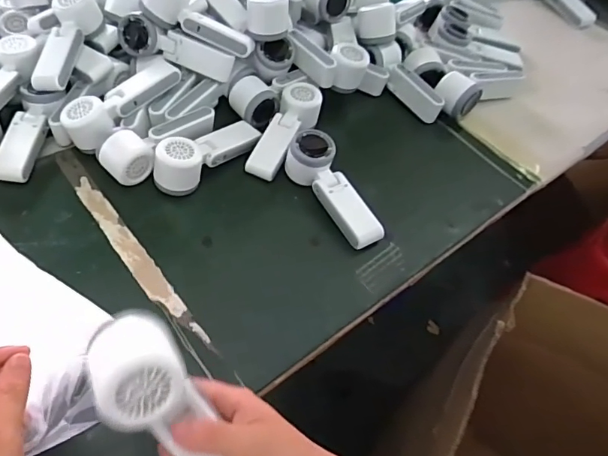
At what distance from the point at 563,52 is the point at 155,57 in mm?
764

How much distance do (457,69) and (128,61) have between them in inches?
20.45

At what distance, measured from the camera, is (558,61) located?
948 mm

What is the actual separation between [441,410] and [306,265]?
13.81 inches

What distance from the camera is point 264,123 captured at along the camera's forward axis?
2.175 ft

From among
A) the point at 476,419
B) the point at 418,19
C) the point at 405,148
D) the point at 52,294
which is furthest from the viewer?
the point at 476,419

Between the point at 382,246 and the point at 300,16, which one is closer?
the point at 382,246

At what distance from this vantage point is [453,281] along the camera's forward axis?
4.896 ft

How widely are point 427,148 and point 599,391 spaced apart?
0.606 meters

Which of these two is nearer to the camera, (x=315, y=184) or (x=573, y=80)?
(x=315, y=184)

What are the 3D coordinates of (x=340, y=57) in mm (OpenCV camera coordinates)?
(49, -250, 694)

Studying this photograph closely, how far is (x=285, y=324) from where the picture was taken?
59.3 cm

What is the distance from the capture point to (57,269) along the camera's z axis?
48.9cm

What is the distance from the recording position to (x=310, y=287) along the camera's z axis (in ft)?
1.964

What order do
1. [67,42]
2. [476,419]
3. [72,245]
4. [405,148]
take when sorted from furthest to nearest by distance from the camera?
[476,419] > [405,148] > [67,42] > [72,245]

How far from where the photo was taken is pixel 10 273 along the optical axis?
1.473 feet

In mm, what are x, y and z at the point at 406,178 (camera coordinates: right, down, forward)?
(145, -73, 714)

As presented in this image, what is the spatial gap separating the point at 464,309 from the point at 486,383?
0.342m

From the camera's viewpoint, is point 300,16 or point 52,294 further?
point 300,16

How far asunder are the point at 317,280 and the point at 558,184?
107.9cm

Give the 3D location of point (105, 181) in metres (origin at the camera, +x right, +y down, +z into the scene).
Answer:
(-0.259, -0.060, 0.579)

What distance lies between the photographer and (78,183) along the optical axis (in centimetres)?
56.7

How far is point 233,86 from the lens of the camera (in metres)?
0.672
